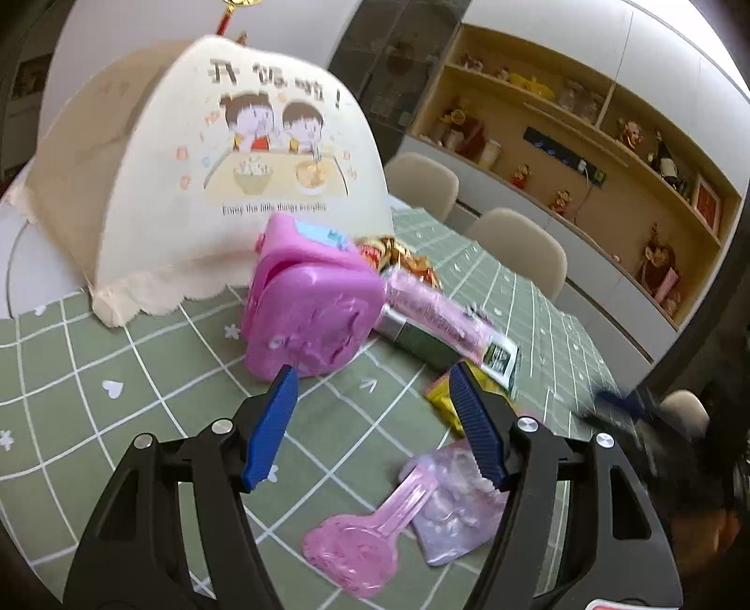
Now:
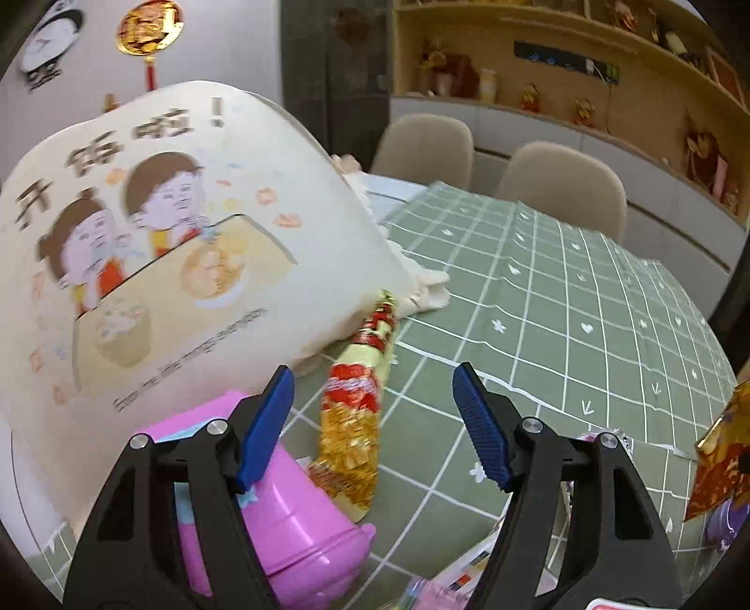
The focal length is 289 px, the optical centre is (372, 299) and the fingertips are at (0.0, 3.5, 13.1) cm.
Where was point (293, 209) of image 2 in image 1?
[356, 169]
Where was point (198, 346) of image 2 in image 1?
[288, 205]
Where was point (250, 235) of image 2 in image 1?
[333, 168]
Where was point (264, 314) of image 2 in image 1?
[324, 210]
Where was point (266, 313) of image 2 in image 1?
[325, 210]
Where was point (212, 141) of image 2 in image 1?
[331, 113]
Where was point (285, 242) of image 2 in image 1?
[347, 182]
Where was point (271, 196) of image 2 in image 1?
[349, 157]
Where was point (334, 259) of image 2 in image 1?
[364, 204]
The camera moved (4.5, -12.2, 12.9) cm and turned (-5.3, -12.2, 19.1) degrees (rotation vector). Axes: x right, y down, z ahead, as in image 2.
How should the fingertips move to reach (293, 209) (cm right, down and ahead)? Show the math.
In image 1: (356, 169)
Lens distortion: small
Without the rotation = (356, 169) rotated by (5.3, 12.2, -19.1) degrees = (369, 139)
Parallax in x = 369 - 293 = 76 px
Pixels from centre = 369 - 372 = -3 px
Depth = (focal length * move right - pixels from centre * move ahead) / parallax = (289 * 4.5 - (-3) * 12.9) / 76 = (1300.5 - (-38.7)) / 76 = 1339.2 / 76 = 17.6 cm
Right of the camera ~ -5.1 cm
Down from the camera ~ -5.9 cm
From the fingertips = (right, down, depth) - fingertips = (-5.1, -5.9, 17.6) - (0.0, 3.5, 13.1) = (-5.1, -9.4, 4.5) cm
Would the fingertips close on that exact spot? no
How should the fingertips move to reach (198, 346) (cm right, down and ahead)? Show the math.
In image 1: (288, 205)
Lens distortion: too large to triangulate
Depth ~ 14.4 cm
Right of the camera ~ -10.1 cm
Down from the camera ~ 2.7 cm
From the fingertips = (right, down, depth) - fingertips = (-10.1, 2.7, 14.4) - (0.0, 3.5, 13.1) = (-10.1, -0.8, 1.3) cm
Would the fingertips close on that exact spot? no
